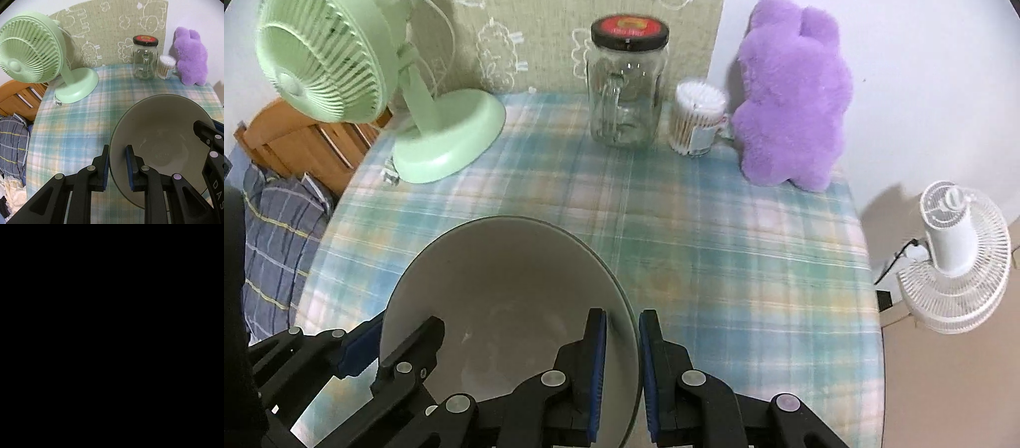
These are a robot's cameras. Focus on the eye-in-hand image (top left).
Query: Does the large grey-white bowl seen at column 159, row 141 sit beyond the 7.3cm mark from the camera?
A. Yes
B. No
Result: A
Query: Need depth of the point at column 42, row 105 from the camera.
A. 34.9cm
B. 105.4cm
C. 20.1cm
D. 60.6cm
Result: A
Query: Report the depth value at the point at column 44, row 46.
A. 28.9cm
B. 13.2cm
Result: B
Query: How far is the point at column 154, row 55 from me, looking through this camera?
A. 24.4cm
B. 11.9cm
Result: A
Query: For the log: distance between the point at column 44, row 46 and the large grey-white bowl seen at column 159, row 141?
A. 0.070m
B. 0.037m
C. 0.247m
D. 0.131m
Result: C
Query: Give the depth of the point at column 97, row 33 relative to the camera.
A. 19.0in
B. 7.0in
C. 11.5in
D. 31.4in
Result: C
